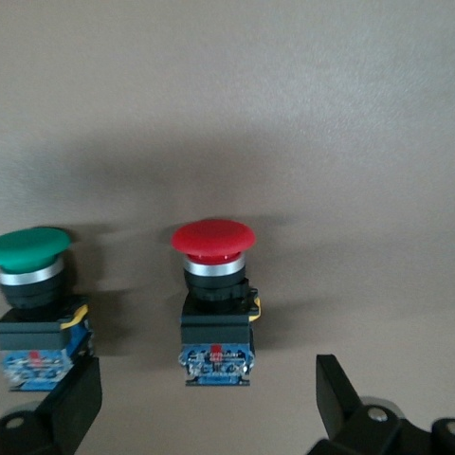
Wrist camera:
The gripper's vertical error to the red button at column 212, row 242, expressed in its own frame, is 0.05 metres up.
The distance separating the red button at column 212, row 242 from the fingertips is 0.05 metres.
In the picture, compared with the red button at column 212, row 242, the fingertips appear lower.
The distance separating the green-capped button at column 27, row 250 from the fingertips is 0.10 metres.
